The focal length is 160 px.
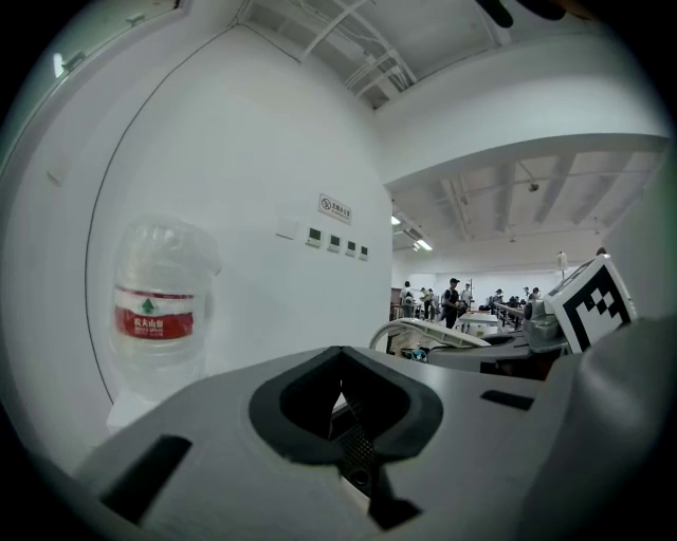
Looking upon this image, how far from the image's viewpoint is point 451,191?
3.012m

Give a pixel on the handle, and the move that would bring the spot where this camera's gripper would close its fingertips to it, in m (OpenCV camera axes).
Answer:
(423, 330), offset (0.087, 0.013, 0.051)

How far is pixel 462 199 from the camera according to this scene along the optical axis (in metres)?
3.188

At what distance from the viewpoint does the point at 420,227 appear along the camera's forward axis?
15.752 ft

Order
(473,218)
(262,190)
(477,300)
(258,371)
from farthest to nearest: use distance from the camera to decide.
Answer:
(477,300), (473,218), (262,190), (258,371)

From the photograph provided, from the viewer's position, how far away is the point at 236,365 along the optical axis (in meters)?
0.506

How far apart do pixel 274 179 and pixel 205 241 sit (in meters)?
0.494

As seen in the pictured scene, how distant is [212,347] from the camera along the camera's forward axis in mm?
456

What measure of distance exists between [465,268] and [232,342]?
6831mm

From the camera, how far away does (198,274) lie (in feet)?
0.999

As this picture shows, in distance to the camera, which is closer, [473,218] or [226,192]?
[226,192]

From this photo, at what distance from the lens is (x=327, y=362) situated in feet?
0.291

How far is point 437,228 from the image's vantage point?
4806mm

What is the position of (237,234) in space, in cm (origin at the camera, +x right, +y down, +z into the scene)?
(-39.0, -14.4, 55.0)

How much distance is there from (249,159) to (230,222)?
31.5cm

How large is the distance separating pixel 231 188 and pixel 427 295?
6.056 m

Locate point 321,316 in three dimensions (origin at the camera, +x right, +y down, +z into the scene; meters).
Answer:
(-0.090, 0.233, 0.799)

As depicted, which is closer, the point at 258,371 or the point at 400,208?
the point at 258,371
